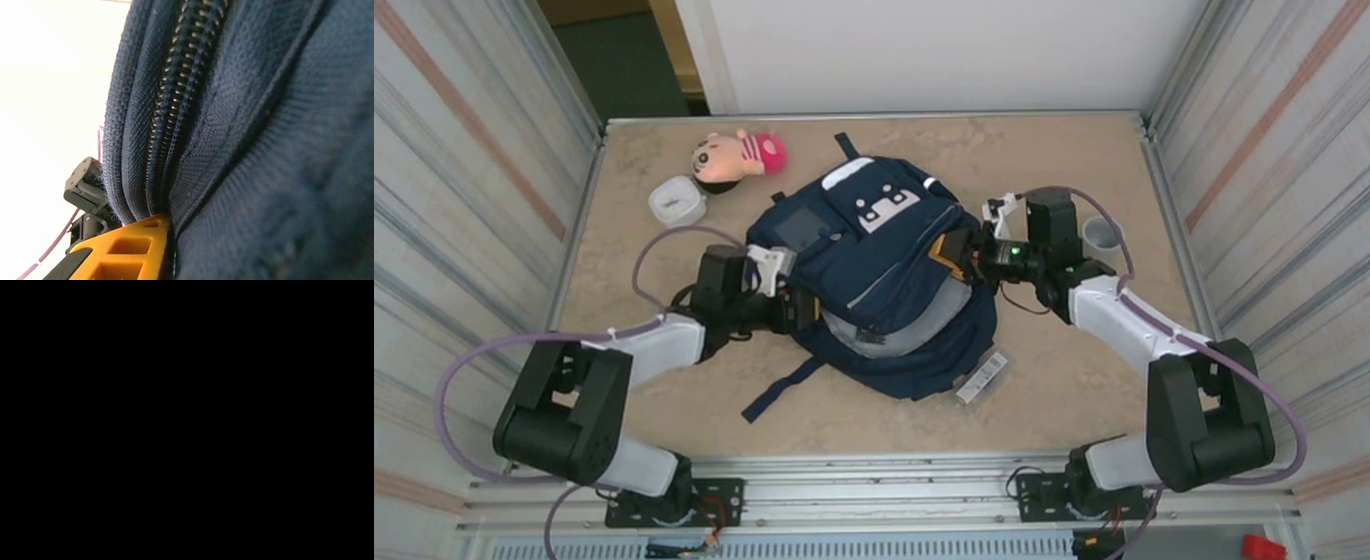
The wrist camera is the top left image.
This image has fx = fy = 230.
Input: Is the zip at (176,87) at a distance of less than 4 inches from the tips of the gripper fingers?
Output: Yes.
